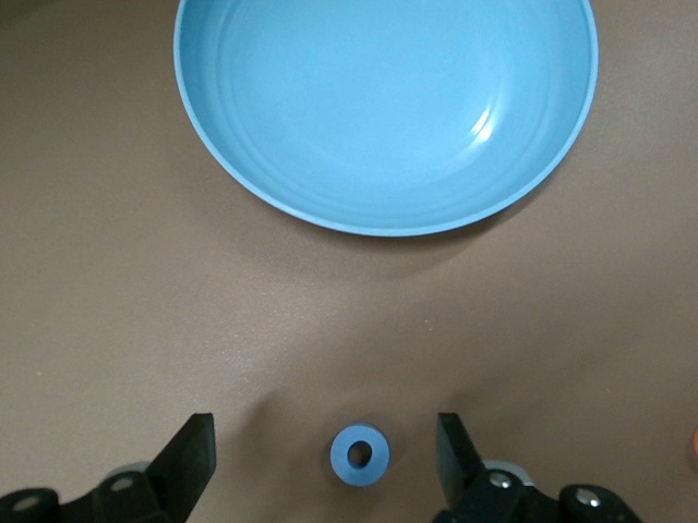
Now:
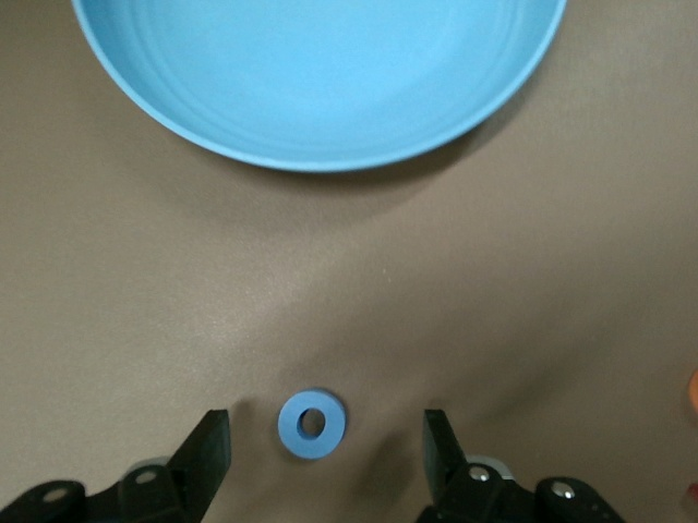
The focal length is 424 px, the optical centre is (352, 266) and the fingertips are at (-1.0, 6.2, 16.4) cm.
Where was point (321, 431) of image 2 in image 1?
[367, 461]
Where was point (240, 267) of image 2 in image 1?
[297, 309]
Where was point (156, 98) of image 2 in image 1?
[234, 158]
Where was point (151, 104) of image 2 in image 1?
[229, 161]
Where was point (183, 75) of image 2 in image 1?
[258, 140]
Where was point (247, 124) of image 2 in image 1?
[312, 187]
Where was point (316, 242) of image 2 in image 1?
[367, 292]
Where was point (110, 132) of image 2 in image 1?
[191, 185]
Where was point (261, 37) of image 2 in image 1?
[326, 112]
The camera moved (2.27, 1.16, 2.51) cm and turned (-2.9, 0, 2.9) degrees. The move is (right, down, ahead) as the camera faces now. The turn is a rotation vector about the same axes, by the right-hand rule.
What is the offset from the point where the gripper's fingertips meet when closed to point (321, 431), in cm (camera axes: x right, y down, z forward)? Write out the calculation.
Match in image 1: (367, 461)
Lens distortion: small
Without the rotation = (367, 461) rotated by (2.9, 0, -2.9) degrees = (376, 435)
Parallax in x = 376 - 321 = 55 px
Pixels from centre = 376 - 352 = 24 px
Depth = (focal length * move right - pixels from centre * move ahead) / parallax = (424 * 2.27 - 24 * 2.51) / 55 = (962.48 - 60.24) / 55 = 902.24 / 55 = 16.4 cm
Right of the camera = (x - centre x) * depth / focal length = (321 - 352) * 16.4 / 424 = -1.2 cm
Down from the camera = (y - centre y) * depth / focal length = (431 - 266) * 16.4 / 424 = 6.4 cm
From the fingertips = (right, down, depth) - fingertips = (-1.2, 6.4, 16.4) - (-1.0, 6.2, 16.4) = (-0.2, 0.2, 0.0) cm
Between the fingers? yes
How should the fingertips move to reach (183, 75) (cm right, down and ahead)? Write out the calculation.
Match in image 1: (258, 140)
Lens distortion: small
Without the rotation = (258, 140) rotated by (2.9, 0, -2.9) degrees = (250, 121)
Parallax in x = 250 - 183 = 67 px
Pixels from centre = 250 - 352 = -102 px
Depth = (focal length * move right - pixels from centre * move ahead) / parallax = (424 * 2.27 - (-102) * 2.51) / 67 = (962.48 - (-256.02)) / 67 = 1218.5 / 67 = 18.2 cm
Right of the camera = (x - centre x) * depth / focal length = (183 - 352) * 18.2 / 424 = -7.3 cm
Down from the camera = (y - centre y) * depth / focal length = (75 - 266) * 18.2 / 424 = -8.2 cm
From the fingertips = (right, down, depth) - fingertips = (-7.3, -8.2, 18.2) - (-1.0, 6.2, 16.4) = (-6.3, -14.4, 1.8) cm
Between the fingers? no
